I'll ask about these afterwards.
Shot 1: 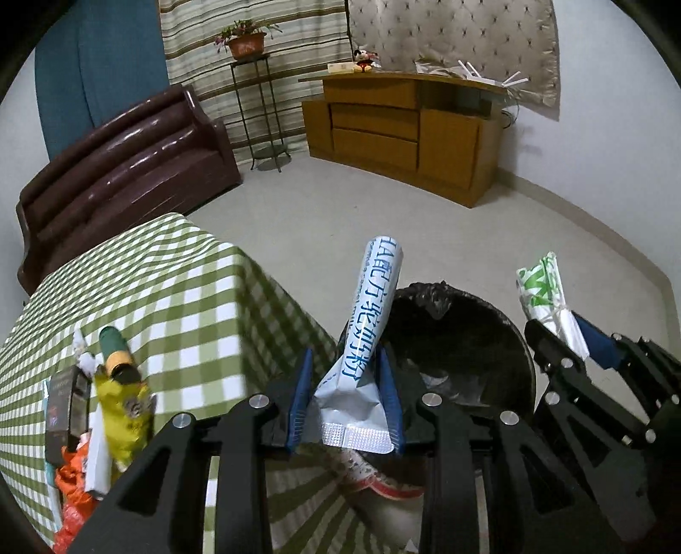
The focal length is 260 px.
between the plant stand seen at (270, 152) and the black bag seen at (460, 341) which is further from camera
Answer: The plant stand is the more distant one.
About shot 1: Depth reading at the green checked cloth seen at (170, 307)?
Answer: I'd estimate 17.2 cm.
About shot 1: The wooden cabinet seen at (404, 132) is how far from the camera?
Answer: The depth is 122.9 cm.
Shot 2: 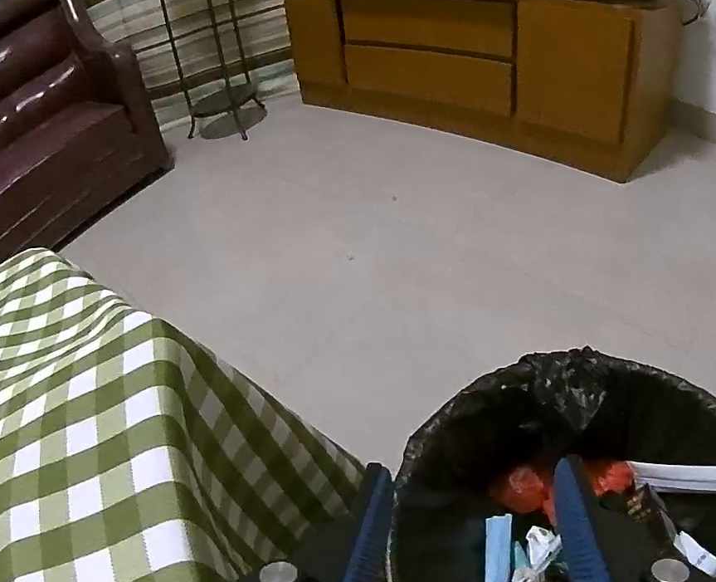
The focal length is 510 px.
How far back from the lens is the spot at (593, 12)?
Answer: Maybe 100.4 cm.
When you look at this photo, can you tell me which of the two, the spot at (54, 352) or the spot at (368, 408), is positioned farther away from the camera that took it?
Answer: The spot at (368, 408) is further away.
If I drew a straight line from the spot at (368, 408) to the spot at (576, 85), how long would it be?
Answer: Around 96.8 cm.
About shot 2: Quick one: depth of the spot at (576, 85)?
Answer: Looks like 116.8 cm.
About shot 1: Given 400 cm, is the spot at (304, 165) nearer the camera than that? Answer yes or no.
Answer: Yes.
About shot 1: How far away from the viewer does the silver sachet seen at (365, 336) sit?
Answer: 10.5 cm from the camera.
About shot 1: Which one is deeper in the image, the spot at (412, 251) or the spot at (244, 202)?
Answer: The farther one is the spot at (244, 202).
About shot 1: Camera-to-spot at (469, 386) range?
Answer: Close to 28.6 cm.
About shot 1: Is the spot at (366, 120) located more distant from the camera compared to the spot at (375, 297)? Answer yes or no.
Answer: Yes.
